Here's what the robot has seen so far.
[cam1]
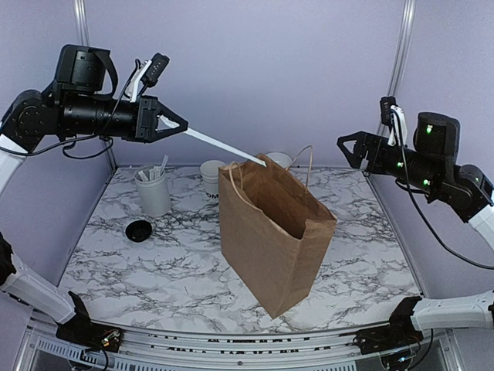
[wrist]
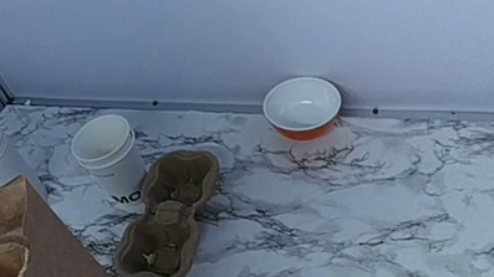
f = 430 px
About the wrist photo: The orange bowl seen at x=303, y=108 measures 0.116m across.
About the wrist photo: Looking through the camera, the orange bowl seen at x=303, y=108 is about 0.653m away.
